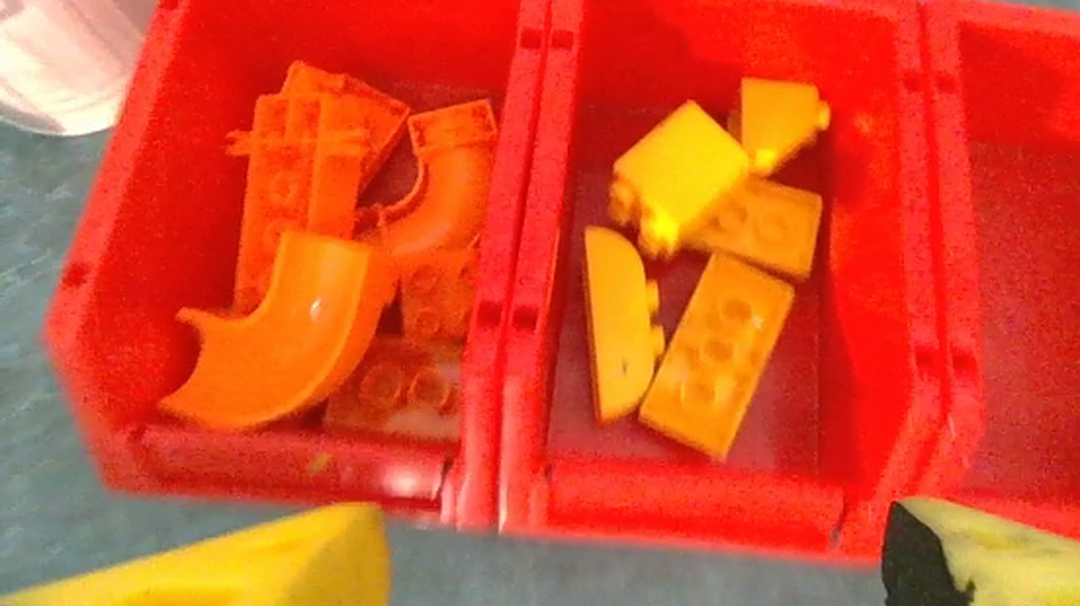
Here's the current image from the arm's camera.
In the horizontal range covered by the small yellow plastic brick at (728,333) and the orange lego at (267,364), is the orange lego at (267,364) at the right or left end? left
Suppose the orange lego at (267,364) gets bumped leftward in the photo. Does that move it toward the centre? no
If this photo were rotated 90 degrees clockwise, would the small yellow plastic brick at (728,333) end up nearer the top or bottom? bottom
